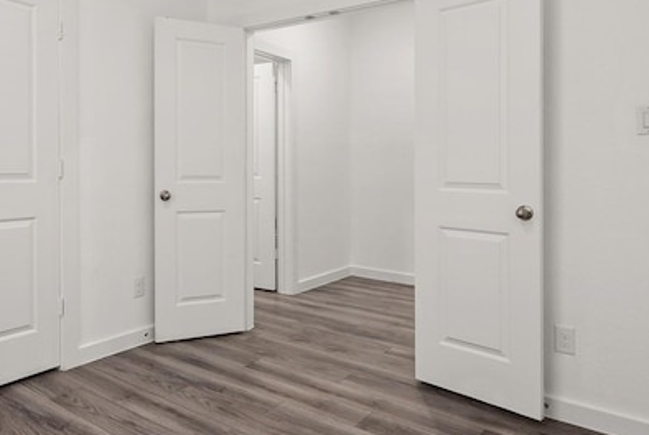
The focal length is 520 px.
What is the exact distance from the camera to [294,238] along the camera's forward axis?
4705 millimetres

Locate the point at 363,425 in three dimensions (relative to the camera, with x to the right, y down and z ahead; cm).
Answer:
(15, 90, 242)

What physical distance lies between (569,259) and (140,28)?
2743 mm

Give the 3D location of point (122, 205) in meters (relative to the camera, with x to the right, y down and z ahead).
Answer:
(-1.27, -0.08, 3.14)

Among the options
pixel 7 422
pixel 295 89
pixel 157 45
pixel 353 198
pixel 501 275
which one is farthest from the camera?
pixel 353 198

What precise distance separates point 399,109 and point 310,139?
99 cm

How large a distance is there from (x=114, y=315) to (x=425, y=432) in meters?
1.89

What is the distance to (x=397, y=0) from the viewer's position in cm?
298

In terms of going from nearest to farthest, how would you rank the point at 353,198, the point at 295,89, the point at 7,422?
the point at 7,422 → the point at 295,89 → the point at 353,198

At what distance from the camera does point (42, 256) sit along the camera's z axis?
269 cm

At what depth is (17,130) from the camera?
250 cm

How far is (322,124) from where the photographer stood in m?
5.01

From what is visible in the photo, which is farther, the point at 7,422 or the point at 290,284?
the point at 290,284

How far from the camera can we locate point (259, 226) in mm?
4816

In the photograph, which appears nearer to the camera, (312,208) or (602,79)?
(602,79)

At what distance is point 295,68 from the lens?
15.1ft

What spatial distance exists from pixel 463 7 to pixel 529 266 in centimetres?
128

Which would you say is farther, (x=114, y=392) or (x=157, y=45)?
(x=157, y=45)

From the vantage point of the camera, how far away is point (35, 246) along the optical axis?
2653 millimetres

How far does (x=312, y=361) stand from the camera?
3.15 m

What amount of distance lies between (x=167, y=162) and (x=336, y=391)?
170 cm

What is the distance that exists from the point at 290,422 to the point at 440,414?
0.70 m

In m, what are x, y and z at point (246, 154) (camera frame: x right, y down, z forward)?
(-0.56, -0.45, 3.58)
